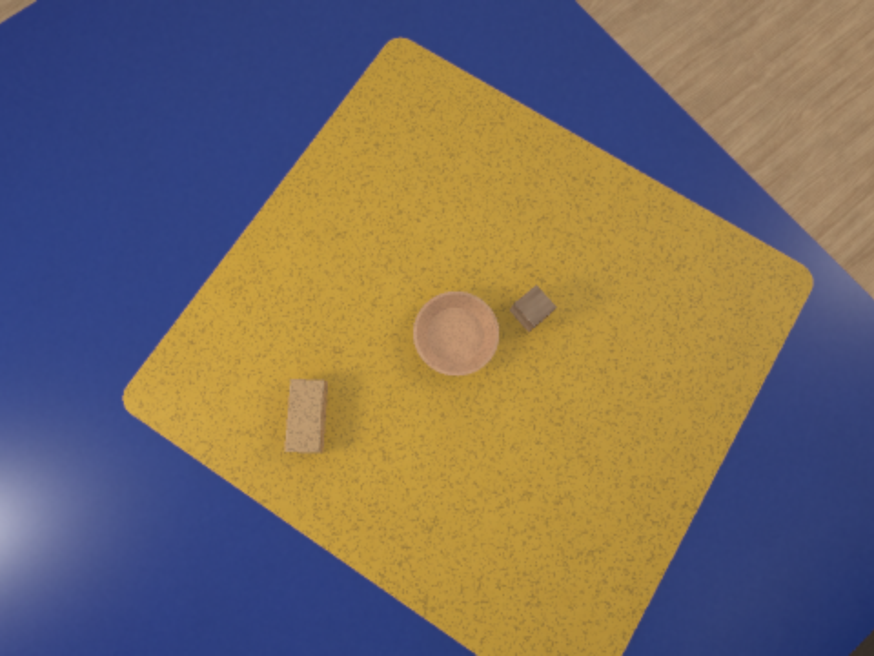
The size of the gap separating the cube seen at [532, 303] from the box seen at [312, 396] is 15 cm.
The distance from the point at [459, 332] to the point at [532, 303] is 6 cm.
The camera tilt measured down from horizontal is 79 degrees.
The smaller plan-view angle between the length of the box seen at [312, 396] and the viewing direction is 1 degree.
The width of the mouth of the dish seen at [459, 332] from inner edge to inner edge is 6 cm.
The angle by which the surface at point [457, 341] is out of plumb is 90 degrees.
